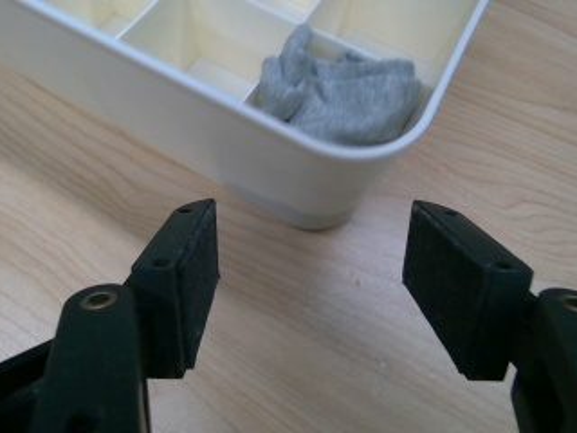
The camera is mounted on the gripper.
### Measure the spot at pixel [303, 336] to the cloth at [341, 89], straight line.
~4.0 in

### Measure the spot at pixel [357, 233] to the spot at pixel [233, 83], straight line.
~4.0 in

### Measure the spot at pixel [145, 65] to the spot at pixel [118, 217], straight line.
~3.3 in

### Measure the spot at pixel [255, 121] to the spot at pixel [552, 262], straight line.
~6.2 in

